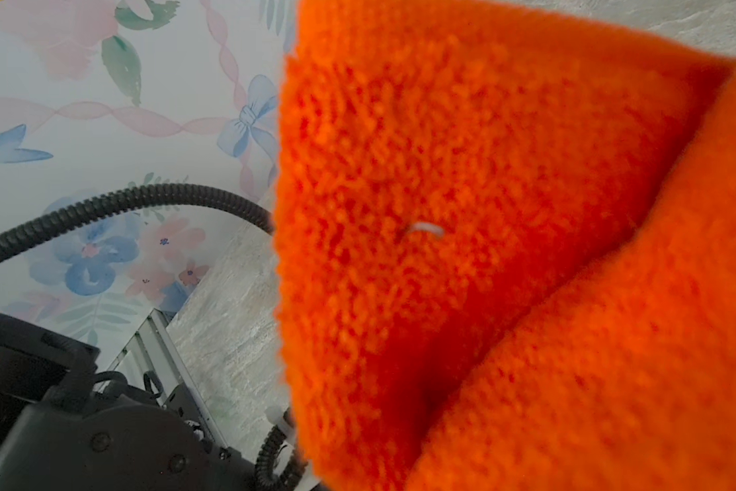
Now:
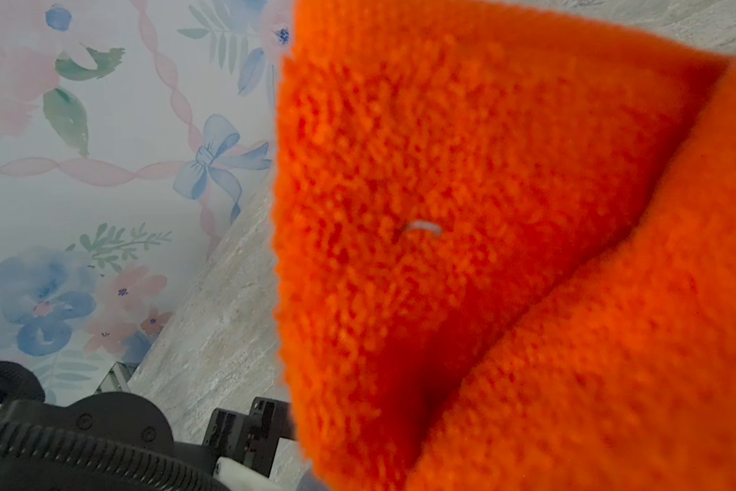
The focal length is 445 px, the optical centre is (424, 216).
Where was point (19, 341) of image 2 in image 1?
[67, 279]
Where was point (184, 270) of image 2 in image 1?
[223, 225]
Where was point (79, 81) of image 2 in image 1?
[135, 30]
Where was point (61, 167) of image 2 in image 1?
[114, 113]
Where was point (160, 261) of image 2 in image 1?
[201, 215]
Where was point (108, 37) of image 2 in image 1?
out of view
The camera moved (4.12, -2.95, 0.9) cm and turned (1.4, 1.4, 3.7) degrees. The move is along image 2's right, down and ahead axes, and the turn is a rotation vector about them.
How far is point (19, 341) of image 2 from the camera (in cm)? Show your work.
In image 1: (67, 279)
Lens distortion: small, but non-square pixels can throw off triangulation
Estimated depth: about 63.8 cm
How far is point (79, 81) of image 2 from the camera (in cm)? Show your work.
In image 1: (135, 30)
Lens distortion: small, but non-square pixels can throw off triangulation
Estimated depth: about 63.3 cm
